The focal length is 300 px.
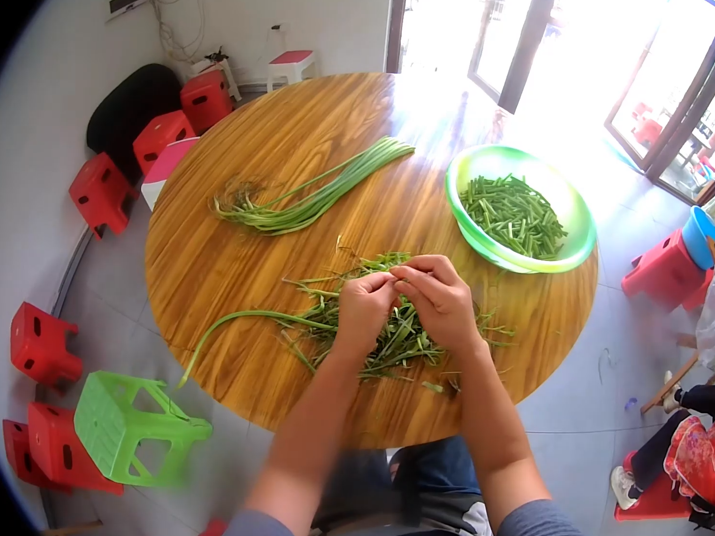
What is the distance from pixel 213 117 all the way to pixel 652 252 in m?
2.78

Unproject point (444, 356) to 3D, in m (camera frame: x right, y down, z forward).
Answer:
(0.124, 0.131, 0.405)

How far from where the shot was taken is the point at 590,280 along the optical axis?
45.4 cm

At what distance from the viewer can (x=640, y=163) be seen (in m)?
1.84

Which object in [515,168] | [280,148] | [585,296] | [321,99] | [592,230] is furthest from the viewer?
[321,99]

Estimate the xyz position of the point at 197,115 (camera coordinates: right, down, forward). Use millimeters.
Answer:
(-1023, -911, 1444)

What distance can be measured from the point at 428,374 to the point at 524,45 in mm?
2309

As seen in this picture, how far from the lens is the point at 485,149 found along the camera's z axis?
0.52 metres

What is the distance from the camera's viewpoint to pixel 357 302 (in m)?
0.33

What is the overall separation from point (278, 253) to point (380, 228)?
18.7 cm

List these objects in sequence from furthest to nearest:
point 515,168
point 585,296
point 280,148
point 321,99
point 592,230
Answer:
point 321,99 → point 280,148 → point 515,168 → point 585,296 → point 592,230

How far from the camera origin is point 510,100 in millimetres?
1834

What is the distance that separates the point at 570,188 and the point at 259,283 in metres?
0.60

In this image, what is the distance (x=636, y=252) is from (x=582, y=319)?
6.071 ft

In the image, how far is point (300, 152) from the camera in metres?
0.65

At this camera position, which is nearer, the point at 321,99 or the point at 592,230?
the point at 592,230

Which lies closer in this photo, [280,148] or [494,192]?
[494,192]

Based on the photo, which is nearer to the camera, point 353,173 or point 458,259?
point 458,259

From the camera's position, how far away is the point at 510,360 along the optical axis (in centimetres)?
39.9

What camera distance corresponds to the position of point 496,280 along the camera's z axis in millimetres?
466

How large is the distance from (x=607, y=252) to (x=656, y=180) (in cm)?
156.3

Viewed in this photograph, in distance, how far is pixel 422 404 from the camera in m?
0.38

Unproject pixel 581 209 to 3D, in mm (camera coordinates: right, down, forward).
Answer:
(418, -114, 433)
